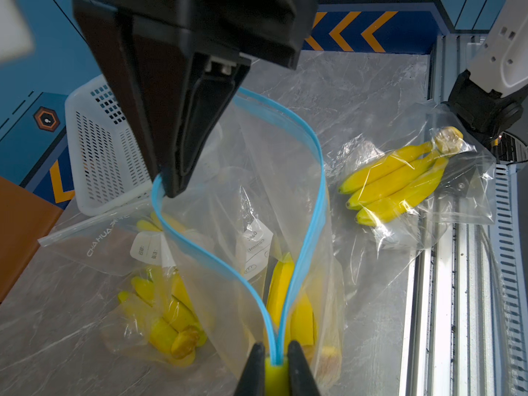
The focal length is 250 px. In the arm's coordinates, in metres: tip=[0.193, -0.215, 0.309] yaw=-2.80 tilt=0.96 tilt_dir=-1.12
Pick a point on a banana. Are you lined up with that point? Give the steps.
Banana: at (391, 206)
Spot straight below the gripper: (310, 354)
Gap right in the image ≈ 0.145 m
Gap up in the image ≈ 0.198 m
Image right, in the arm's axes = (cos(yaw), sin(yaw)) = (cos(-2.80), sin(-2.80)) = (-0.942, -0.335)
Image up, in the arm's axes = (-sin(yaw), cos(yaw)) = (0.335, -0.942)
Move = gap right × image right + gap up × image up = 0.145 × (-0.942, -0.335) + 0.198 × (0.335, -0.942) = (-0.070, -0.235) m
New position = tip + move = (0.193, -0.215) + (-0.070, -0.235) = (0.123, -0.450) m
Length of the move = √((-0.070)² + (-0.235)²) = 0.245 m
Lined up (within 0.02 m)? 0.245 ≥ 0.02, so no
